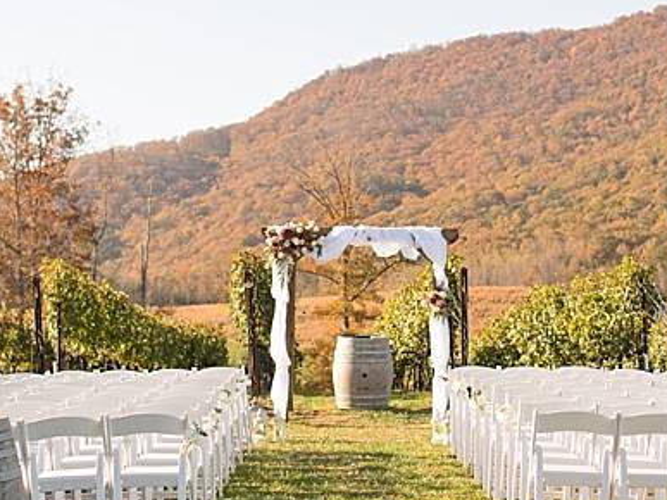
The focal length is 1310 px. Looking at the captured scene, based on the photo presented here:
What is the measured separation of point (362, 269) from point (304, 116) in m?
41.7

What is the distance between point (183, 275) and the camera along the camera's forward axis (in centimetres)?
4906

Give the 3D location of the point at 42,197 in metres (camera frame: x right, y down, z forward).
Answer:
(-7.95, -1.43, 35.87)

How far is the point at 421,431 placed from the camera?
14225 mm

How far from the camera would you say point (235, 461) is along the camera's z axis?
11123 millimetres

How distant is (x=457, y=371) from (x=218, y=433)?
13.2 ft

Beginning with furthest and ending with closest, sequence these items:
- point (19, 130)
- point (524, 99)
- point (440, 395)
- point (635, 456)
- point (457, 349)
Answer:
point (524, 99) > point (19, 130) > point (457, 349) > point (440, 395) > point (635, 456)

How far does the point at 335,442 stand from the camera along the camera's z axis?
42.8ft

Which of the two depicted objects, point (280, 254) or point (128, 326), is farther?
point (128, 326)

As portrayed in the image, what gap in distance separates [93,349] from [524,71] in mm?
47641

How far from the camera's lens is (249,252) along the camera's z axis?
1938 cm

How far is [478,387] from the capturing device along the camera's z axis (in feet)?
36.2

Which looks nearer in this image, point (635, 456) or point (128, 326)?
point (635, 456)

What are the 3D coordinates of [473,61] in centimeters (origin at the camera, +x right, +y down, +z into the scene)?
(703, -950, 6587)

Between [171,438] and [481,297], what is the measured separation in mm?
31230

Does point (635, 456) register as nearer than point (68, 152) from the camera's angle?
Yes

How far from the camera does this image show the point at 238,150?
61.9 m

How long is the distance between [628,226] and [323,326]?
1201 cm

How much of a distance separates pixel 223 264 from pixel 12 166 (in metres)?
13.9

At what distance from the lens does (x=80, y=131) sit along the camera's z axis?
124ft

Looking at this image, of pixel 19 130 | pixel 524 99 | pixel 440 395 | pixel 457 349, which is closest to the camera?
pixel 440 395

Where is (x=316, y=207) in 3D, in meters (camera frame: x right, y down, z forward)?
(-0.66, -1.61, 49.97)

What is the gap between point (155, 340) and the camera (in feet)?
66.3
